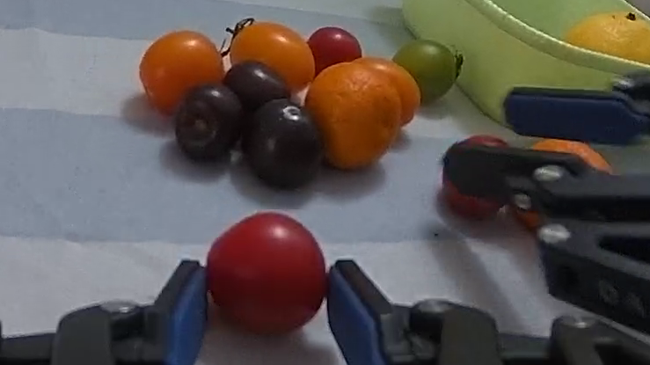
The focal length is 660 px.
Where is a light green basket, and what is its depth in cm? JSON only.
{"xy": [516, 30], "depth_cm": 27.2}
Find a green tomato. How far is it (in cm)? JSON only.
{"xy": [434, 65], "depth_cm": 29.7}
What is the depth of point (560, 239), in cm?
14.8
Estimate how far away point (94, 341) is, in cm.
9.7
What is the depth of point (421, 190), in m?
0.244
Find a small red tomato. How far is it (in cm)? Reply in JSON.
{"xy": [267, 275], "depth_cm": 15.3}
